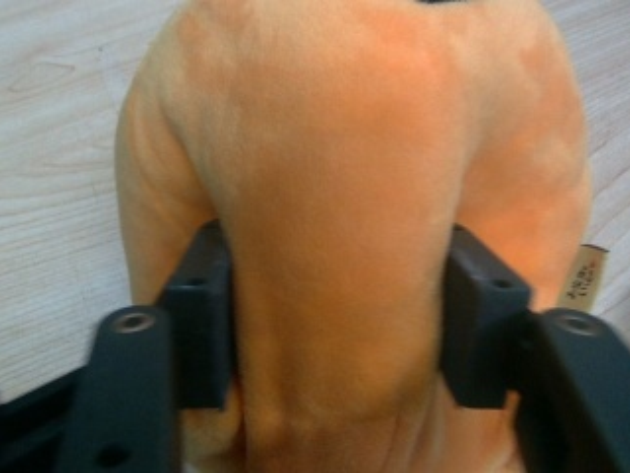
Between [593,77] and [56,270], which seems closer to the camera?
[56,270]

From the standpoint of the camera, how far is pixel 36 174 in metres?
0.18

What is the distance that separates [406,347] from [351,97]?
0.05 m

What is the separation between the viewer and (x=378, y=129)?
0.07m

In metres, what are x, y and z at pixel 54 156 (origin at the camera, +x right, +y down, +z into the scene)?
(-0.114, -0.035, 0.179)

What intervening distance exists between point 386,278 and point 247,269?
2.7cm

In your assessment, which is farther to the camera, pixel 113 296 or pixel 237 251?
pixel 113 296

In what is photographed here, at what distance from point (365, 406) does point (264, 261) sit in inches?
1.34

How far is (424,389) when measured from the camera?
87 millimetres

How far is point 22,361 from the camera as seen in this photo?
14.5 centimetres

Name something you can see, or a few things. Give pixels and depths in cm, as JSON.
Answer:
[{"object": "small paper tag", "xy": [583, 272], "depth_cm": 15.8}, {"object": "pale wooden table", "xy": [20, 129], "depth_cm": 18.5}, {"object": "plush toy", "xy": [355, 198], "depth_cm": 7.6}]

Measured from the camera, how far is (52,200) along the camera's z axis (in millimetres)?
171

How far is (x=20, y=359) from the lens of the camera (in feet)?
0.47

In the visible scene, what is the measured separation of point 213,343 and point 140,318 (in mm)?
13

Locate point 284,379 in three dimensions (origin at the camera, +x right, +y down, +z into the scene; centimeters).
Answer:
(-0.6, 2.8, 8.3)

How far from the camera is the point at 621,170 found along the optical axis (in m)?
0.18

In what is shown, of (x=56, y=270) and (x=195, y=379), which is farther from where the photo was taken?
(x=56, y=270)

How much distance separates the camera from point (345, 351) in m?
0.08
